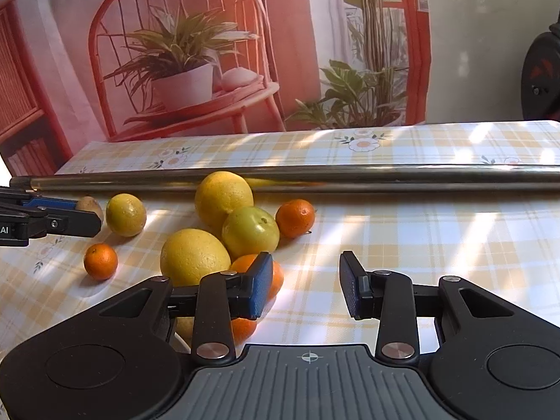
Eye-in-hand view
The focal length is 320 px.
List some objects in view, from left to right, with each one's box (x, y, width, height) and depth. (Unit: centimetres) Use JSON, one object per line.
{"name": "orange tangerine", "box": [83, 243, 35, 37], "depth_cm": 25.0}
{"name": "yellow round fruit", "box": [105, 194, 42, 43], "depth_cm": 28.8}
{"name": "yellow round fruit", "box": [160, 229, 71, 57], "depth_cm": 21.2}
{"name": "yellow round fruit", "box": [195, 171, 59, 64], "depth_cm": 27.0}
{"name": "yellow round fruit", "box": [222, 207, 58, 52], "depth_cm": 24.1}
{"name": "orange tangerine", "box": [230, 255, 54, 45], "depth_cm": 21.9}
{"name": "orange tangerine", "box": [275, 199, 40, 40], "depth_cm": 26.2}

